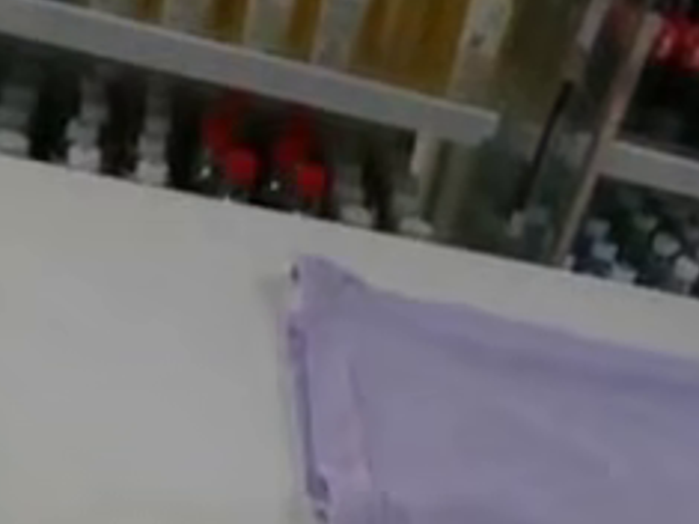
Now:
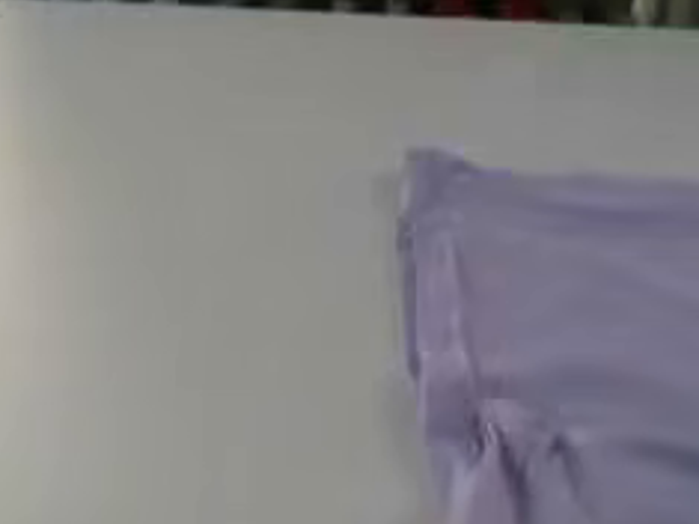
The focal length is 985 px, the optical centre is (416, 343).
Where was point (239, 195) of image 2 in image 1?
out of view
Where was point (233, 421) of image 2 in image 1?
out of view
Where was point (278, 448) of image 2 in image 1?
out of view
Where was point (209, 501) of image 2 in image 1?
out of view
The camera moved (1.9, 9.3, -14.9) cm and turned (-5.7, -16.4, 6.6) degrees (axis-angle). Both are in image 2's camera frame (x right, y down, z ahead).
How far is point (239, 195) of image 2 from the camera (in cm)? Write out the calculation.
In image 1: out of view, so can't triangulate
Depth by eye ≈ 44.3 cm
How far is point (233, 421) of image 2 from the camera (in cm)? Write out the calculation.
In image 1: out of view, so can't triangulate
Depth by eye ≈ 32.7 cm
